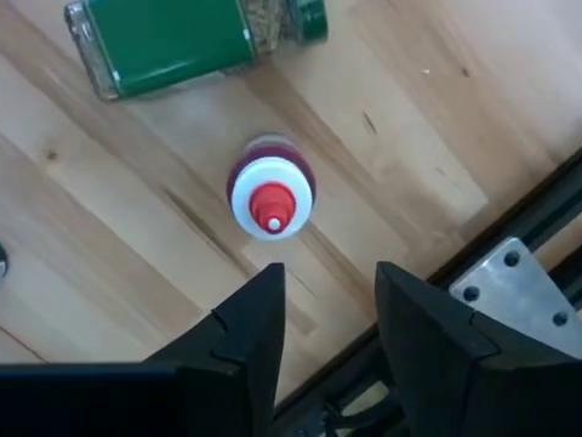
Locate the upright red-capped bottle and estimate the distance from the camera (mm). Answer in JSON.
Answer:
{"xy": [270, 202], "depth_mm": 161}

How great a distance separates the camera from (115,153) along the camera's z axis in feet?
0.71

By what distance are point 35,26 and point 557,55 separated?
28.0 centimetres

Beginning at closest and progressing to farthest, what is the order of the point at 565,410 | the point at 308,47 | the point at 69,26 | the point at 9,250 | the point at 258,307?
the point at 565,410
the point at 258,307
the point at 69,26
the point at 308,47
the point at 9,250

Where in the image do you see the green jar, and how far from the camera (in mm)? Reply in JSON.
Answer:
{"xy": [194, 37], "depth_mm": 163}

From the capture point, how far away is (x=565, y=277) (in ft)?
0.78

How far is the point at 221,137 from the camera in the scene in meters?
0.22

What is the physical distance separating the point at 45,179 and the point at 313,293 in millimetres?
168

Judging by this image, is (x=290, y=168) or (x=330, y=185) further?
(x=330, y=185)

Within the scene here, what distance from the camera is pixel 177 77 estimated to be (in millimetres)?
171

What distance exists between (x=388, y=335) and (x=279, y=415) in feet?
0.65

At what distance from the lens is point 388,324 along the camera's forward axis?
0.09 meters

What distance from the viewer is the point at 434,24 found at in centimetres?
20.8

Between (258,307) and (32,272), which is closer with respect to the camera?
(258,307)

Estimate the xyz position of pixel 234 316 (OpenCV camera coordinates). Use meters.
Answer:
(-0.010, 0.018, 0.073)

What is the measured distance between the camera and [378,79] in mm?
215

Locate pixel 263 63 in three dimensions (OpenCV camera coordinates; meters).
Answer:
(-0.014, -0.083, 0.210)

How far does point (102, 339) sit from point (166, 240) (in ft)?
0.26

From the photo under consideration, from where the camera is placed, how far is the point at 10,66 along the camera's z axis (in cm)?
20.4
